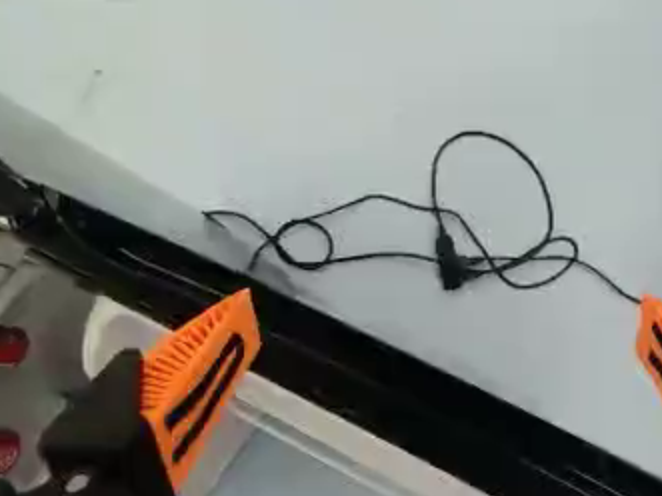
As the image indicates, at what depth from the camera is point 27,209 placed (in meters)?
0.31

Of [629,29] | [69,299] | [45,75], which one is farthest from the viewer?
[45,75]

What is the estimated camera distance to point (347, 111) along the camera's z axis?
1.20 m

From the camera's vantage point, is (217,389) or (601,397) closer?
(217,389)

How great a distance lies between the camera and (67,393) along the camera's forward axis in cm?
77.4

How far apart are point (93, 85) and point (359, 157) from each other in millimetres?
735

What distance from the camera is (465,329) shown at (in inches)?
39.80

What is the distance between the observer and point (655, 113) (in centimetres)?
100.9

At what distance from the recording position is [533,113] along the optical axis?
1085mm

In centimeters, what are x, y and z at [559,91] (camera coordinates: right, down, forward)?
(56.5, -39.2, 108.1)

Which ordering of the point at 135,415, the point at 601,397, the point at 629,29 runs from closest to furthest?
1. the point at 135,415
2. the point at 601,397
3. the point at 629,29

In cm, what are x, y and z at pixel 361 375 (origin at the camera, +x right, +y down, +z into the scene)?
(1.7, 6.7, 26.4)

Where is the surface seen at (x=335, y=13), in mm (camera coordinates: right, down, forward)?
(9, -635, 1277)

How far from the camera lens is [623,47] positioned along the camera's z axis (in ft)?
3.50

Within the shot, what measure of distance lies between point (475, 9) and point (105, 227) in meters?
1.19

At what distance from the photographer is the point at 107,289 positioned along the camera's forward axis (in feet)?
1.01

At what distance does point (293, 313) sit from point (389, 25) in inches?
45.35

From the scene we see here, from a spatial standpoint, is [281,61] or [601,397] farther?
[281,61]

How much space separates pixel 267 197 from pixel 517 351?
0.67 metres

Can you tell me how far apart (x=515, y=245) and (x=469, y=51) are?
1.743 ft

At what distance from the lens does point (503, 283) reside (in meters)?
1.01

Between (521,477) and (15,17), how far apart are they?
1761 millimetres

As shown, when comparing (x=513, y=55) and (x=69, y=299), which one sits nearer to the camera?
(x=69, y=299)
